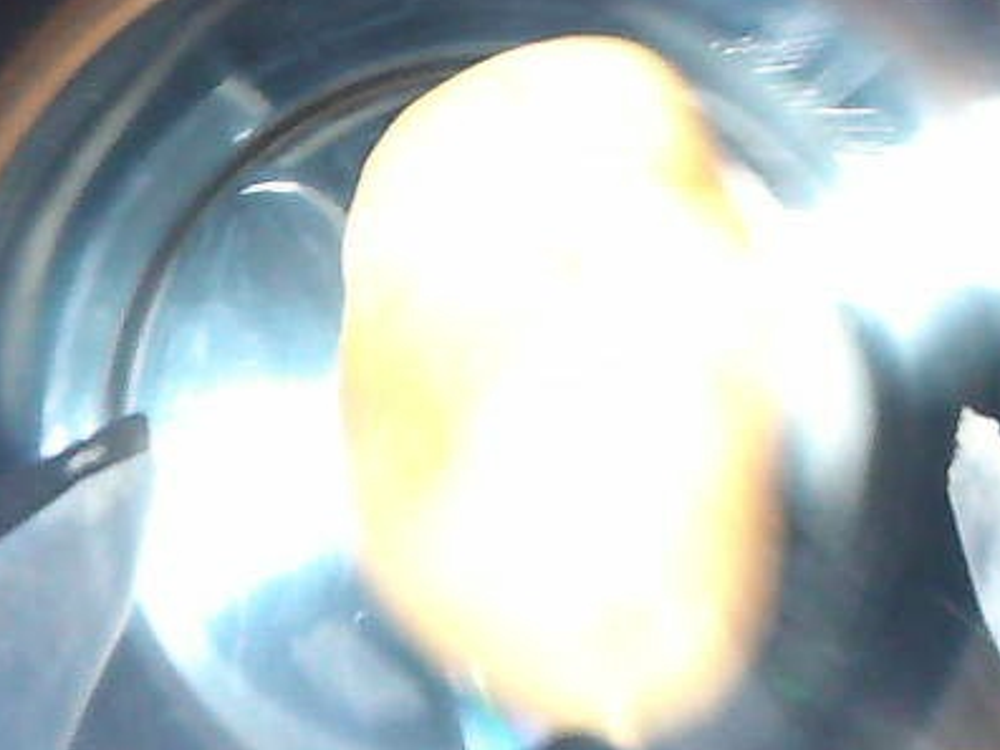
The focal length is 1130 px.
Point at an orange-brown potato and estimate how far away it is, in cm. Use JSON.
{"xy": [556, 380], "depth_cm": 13.6}
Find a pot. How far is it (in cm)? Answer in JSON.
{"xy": [11, 127], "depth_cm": 17.9}
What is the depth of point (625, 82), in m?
0.144
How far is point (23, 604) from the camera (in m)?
0.088
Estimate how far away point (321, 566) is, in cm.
19.9
